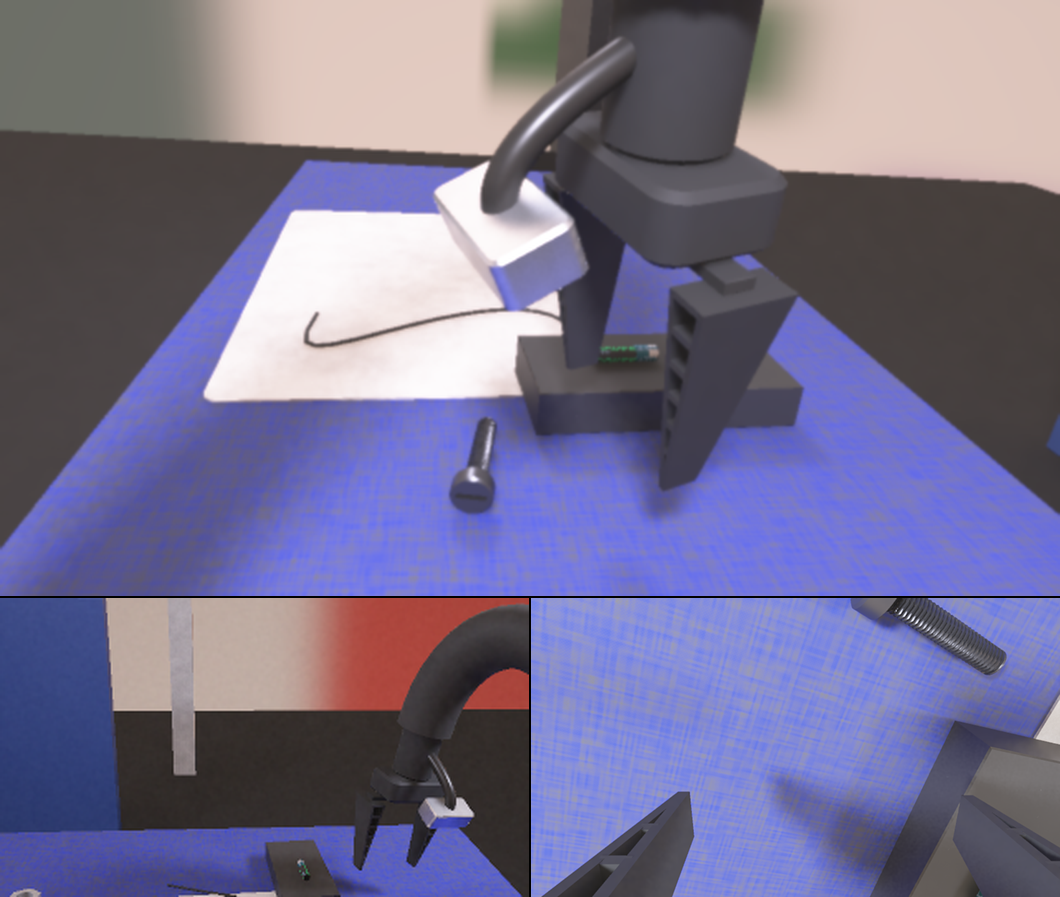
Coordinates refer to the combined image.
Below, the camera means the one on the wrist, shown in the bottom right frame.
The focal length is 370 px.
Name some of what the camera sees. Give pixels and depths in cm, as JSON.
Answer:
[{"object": "bolt", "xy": [937, 629], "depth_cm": 14.3}, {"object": "box", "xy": [986, 775], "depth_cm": 15.9}]

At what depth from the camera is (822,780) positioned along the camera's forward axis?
186 millimetres

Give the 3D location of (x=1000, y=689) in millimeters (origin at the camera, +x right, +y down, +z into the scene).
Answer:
(97, -28, 176)

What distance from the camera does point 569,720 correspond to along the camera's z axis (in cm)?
15.4

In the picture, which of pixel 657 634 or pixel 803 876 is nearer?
pixel 657 634

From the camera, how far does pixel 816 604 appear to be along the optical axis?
0.148 m

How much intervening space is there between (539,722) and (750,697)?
0.286 ft

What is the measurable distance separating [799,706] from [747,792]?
5.1 cm

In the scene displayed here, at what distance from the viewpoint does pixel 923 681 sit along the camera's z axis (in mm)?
169

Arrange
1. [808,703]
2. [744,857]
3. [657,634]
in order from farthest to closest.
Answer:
[744,857], [808,703], [657,634]

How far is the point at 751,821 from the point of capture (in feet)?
0.627

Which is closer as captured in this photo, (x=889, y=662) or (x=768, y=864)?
(x=889, y=662)

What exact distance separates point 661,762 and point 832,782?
3.25 inches

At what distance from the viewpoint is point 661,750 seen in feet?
0.545

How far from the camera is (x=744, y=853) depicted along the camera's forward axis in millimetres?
200

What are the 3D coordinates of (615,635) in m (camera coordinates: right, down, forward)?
(-0.069, -0.043, 0.142)

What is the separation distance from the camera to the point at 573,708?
0.500 feet

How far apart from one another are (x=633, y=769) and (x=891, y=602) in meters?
0.129
